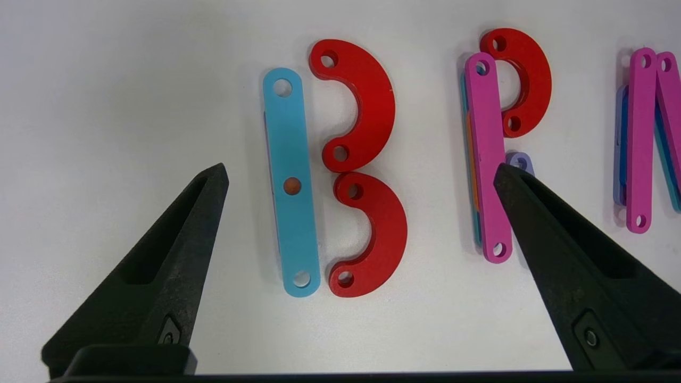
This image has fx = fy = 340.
[request] How far is the red hooks seen at 367,106 from where the picture was taken? In centimeters, please. A rough figure will do.
[reply] 19
[request] So is the spot at 74,54 further from the camera than 26 cm, would you say?
[reply] No.
[request] For this image, determine the depth of the spot at 290,192. In centimeters, please. A rough figure will do.
[reply] 18
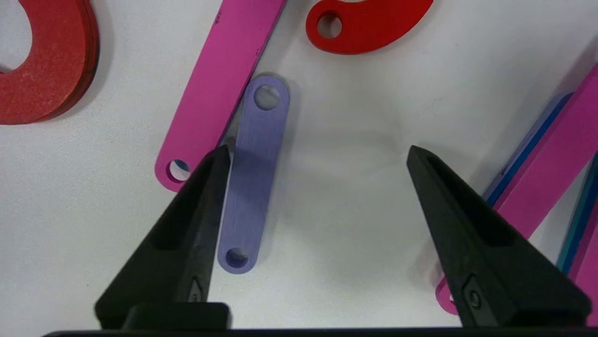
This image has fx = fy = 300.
[request] How far is the spot at 260,113 from where the picture was taken? In centimeters, please. A rough figure will do.
[reply] 12
[request] So is the spot at 516,323 further from the camera than 3 cm, would you say?
[reply] Yes.
[request] For this image, determine the depth of the short purple bar seen at 254,173. In centimeters, please. A rough figure will do.
[reply] 13
